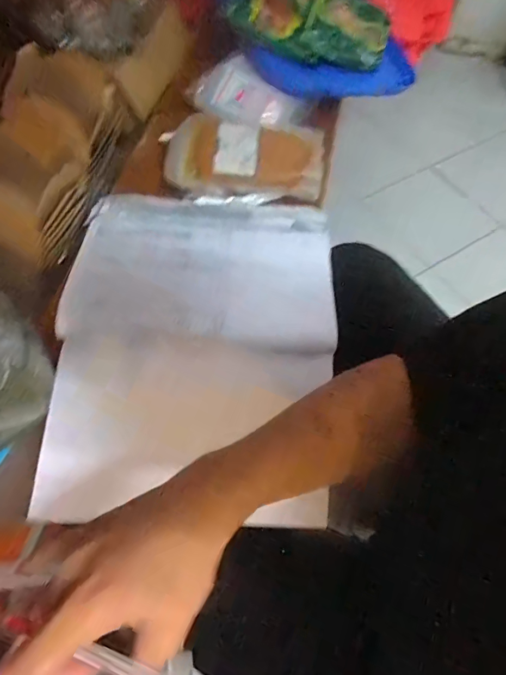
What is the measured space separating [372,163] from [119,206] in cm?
131.1

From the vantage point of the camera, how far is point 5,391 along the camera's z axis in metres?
0.397

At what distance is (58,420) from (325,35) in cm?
68.9

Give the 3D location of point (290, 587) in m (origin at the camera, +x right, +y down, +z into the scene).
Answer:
(0.040, 0.262, 0.442)

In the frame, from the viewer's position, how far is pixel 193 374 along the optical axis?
461 mm

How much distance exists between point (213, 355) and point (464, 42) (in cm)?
178.9

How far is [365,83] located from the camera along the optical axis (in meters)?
0.713

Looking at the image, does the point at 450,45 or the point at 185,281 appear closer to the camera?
the point at 185,281

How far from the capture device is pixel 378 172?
64.38 inches

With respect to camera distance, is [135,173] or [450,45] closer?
[135,173]

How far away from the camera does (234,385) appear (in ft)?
1.510

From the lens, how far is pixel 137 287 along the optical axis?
462mm

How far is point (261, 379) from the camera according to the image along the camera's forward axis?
456mm

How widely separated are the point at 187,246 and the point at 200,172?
15.6 centimetres

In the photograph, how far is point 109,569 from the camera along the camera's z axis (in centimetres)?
23.4

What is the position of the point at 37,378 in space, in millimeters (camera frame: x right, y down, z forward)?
(-216, 41, 422)

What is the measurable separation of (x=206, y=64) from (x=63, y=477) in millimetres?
752

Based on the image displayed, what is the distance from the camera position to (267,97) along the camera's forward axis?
25.24 inches

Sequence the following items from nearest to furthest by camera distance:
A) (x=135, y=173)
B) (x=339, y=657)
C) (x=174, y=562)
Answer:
(x=174, y=562) < (x=339, y=657) < (x=135, y=173)

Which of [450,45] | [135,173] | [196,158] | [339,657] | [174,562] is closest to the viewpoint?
[174,562]

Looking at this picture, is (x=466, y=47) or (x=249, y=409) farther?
(x=466, y=47)

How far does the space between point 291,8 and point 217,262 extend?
0.522m

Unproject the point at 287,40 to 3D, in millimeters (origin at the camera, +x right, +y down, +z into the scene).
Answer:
(57, -492, 697)
